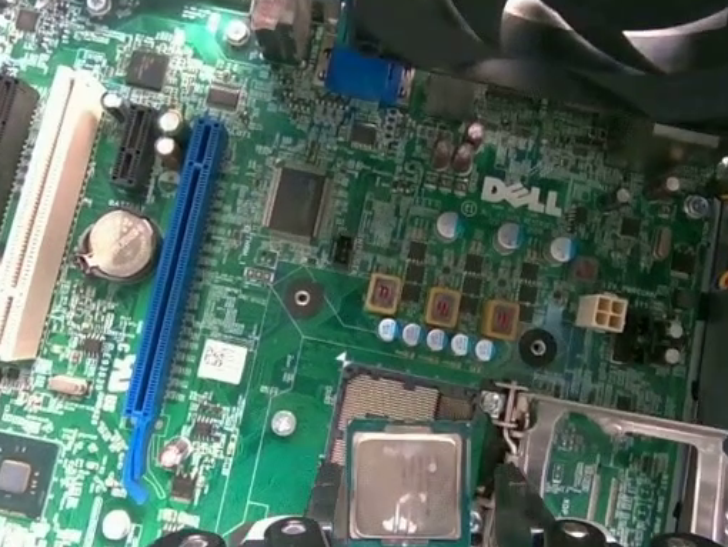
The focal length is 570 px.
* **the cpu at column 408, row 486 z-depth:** 6.5 inches
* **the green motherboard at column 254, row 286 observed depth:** 6.9 inches
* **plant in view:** NO
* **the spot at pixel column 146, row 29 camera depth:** 7.2 inches
